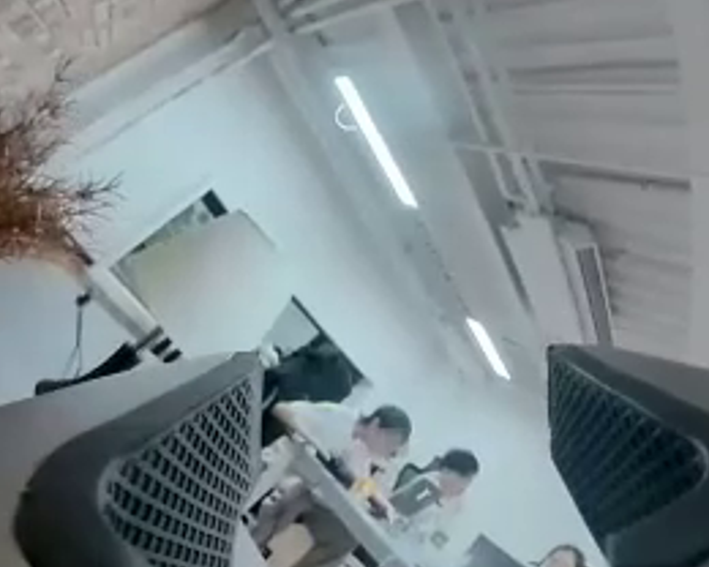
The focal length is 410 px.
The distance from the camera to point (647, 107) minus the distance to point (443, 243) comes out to -2.30 m.
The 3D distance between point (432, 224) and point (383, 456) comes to 2.31 m.
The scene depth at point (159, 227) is 3.43 m.
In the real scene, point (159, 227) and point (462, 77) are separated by 2.76 m, point to point.
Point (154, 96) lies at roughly 2.85 m from the camera.
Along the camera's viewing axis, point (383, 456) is 2.07 m out.
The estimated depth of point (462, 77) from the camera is 2.12 m.
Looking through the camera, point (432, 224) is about 3.83 m away.
